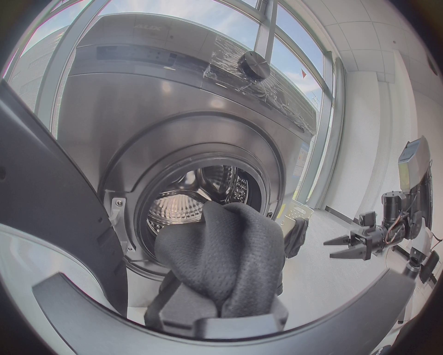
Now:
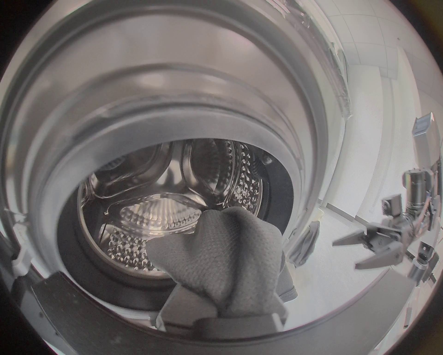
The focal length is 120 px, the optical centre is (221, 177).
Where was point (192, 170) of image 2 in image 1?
[203, 175]
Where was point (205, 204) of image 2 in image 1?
[212, 200]
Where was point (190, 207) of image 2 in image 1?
[200, 202]
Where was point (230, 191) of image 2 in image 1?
[230, 190]
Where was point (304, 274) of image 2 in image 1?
[296, 266]
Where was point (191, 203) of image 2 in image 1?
[201, 198]
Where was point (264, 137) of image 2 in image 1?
[236, 164]
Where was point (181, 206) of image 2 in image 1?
[193, 201]
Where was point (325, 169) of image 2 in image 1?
[285, 174]
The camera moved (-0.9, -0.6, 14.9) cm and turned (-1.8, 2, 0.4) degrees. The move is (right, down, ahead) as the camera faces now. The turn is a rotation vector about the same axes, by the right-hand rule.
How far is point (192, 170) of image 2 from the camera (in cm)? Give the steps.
Same point in image 1: (203, 175)
Lens distortion: small
With the camera's turn undone = (203, 175) rotated by (1.8, -2, -0.4) degrees = (199, 171)
Parallax in x = 199 - 192 = 7 px, too small to triangulate
Depth ≈ 37.0 cm
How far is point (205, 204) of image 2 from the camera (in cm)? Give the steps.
Same point in image 1: (212, 200)
Lens distortion: small
With the camera's turn undone = (212, 200) rotated by (1.8, -2, -0.4) degrees = (208, 196)
Parallax in y = 196 - 204 = -8 px, too small to triangulate
Depth ≈ 45.9 cm
